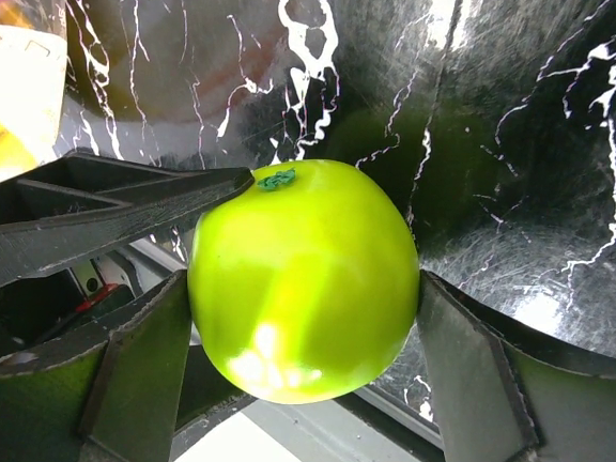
Between the surface at (x=360, y=208) and the surface at (x=61, y=278), how much farther out is the latter (cm)? Approx. 3.8 centimeters
Estimate how far from the lens the green apple at (x=307, y=255) is. Give it in cm. Approx. 11.2 centimeters
how far away is the surface at (x=411, y=35) from the camera in this shot
Give it in cm. Approx. 12.5 centimeters
What's the distance to the surface at (x=448, y=136) from the camera position (cm)? Approx. 13.4 centimeters
What's the camera's distance to the surface at (x=110, y=234) (cm)? Approx. 11.8 centimeters
Depth to the surface at (x=312, y=203), please. Give it in cm. Approx. 11.9 centimeters
Depth to the surface at (x=427, y=318), please. Give it in cm. Approx. 12.9 centimeters
